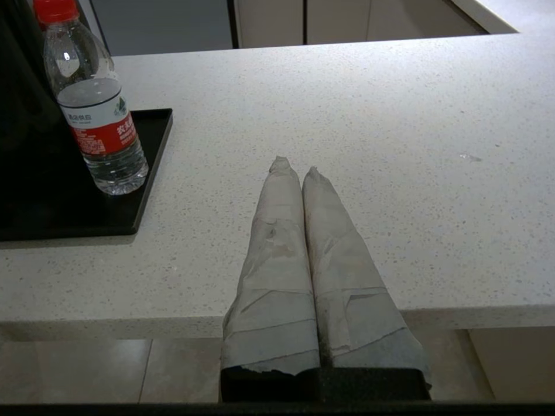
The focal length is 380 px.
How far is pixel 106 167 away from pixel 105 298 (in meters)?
0.15

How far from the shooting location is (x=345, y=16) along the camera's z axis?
1815mm

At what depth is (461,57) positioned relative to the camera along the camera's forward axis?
63.9cm

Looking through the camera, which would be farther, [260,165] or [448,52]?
[448,52]

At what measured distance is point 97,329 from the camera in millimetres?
323

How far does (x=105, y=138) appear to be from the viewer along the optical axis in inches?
14.89

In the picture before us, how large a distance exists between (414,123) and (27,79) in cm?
46.9

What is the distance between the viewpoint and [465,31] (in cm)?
96.9

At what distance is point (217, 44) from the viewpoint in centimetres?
192.0

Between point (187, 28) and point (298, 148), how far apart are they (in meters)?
1.71

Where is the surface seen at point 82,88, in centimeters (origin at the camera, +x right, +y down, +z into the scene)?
(-18.4, -11.3, 34.6)

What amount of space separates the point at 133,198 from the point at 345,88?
35.9 centimetres

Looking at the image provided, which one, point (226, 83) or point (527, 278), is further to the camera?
point (226, 83)

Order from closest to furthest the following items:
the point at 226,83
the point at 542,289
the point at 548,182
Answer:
the point at 542,289
the point at 548,182
the point at 226,83

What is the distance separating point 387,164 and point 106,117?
0.32 meters

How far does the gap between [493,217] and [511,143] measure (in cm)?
14.4

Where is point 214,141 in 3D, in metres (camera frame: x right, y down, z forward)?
(-0.084, -0.088, 0.494)

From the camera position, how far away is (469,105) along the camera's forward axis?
0.54 m

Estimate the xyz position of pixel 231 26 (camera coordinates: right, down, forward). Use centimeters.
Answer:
(-22.3, -87.6, 179.5)

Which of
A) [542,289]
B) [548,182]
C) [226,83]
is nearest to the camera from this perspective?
[542,289]

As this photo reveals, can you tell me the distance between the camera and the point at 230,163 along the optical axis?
46.1 cm

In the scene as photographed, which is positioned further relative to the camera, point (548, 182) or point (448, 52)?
point (448, 52)

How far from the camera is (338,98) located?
22.16 inches
